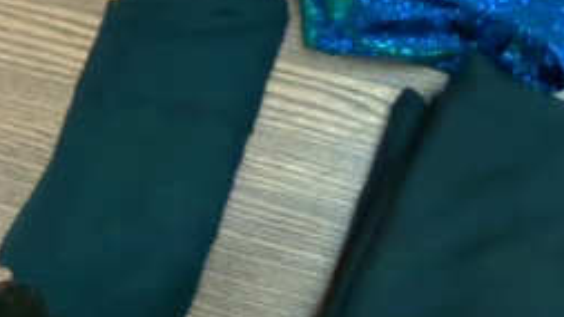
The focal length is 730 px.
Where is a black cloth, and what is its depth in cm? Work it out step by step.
Position in the image: (108, 242)
Edges: (61, 132), (231, 184)
Apparent size = √((231 - 61)² + (184 - 132)²) = 178 px
Physical size ≈ 9.0 cm
Distance = focal length · physical size / apparent size = 730 · 9.0 / 178 = 36.9 cm
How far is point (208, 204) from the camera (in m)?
0.364
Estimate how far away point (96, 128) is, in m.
0.365
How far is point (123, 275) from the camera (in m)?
0.342
